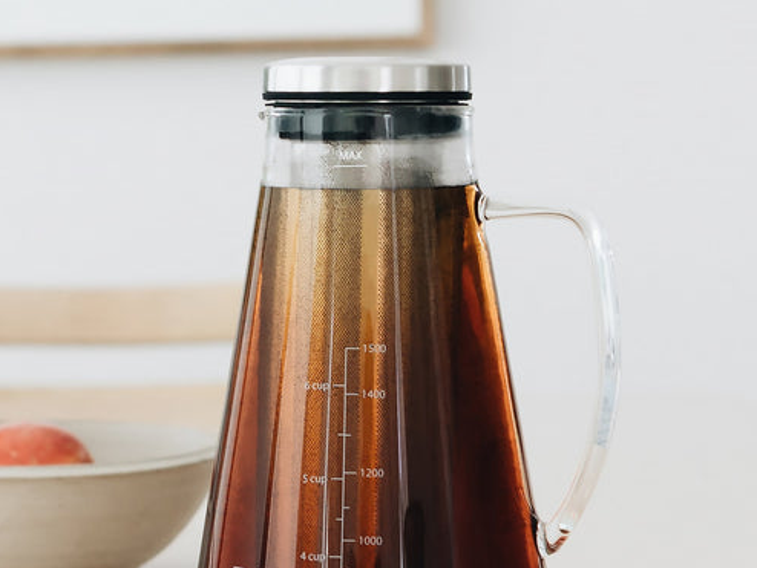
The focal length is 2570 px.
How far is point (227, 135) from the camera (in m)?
2.796
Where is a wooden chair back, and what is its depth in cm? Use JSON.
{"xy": [37, 328], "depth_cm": 215.3}
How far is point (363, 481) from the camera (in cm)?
91.2
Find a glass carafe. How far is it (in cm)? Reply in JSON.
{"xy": [377, 469], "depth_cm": 91.2}
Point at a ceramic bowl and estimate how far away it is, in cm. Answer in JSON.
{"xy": [31, 513], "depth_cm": 119.3}
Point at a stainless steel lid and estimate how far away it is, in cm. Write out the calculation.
Location: (363, 78)
Edge pixels: (264, 78), (471, 80)
Size in pixels = √((471 − 264)² + (80 − 78)²) = 207 px
Real size ≈ 7.3 cm
Distance from the camera = focal length × real size ÷ size in pixels = 2570 × 7.3 ÷ 207 = 90.6 cm
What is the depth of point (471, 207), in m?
0.931
